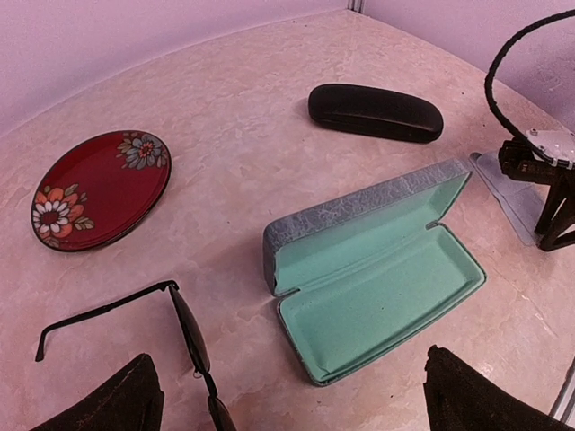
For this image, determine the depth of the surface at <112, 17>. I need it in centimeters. 39.9 centimeters
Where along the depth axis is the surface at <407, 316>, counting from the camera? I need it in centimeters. 21.7 centimeters
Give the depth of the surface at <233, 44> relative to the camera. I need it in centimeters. 50.7 centimeters
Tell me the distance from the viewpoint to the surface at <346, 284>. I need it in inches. 9.0 inches
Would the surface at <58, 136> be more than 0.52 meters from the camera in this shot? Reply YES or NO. NO
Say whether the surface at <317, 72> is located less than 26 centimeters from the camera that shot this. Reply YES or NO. NO
